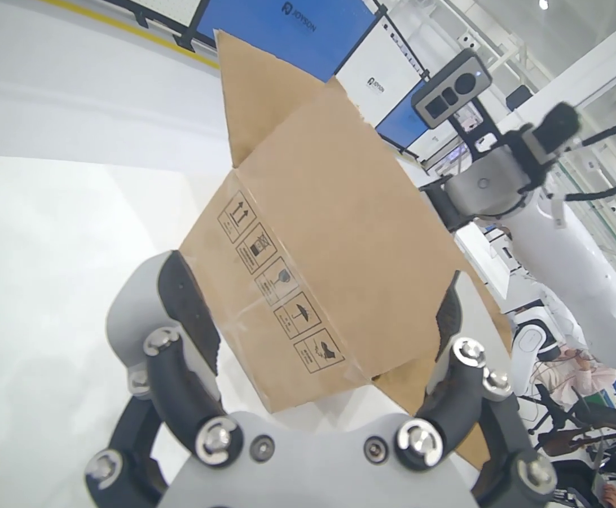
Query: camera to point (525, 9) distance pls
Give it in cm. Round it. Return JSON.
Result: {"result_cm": 406}
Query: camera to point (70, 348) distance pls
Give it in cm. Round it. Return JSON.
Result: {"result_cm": 24}
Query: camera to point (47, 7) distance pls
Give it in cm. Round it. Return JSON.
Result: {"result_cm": 130}
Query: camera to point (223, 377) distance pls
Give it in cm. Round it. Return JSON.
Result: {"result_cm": 31}
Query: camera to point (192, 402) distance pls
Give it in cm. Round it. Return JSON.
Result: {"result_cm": 7}
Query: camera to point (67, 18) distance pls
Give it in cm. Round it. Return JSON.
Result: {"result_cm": 136}
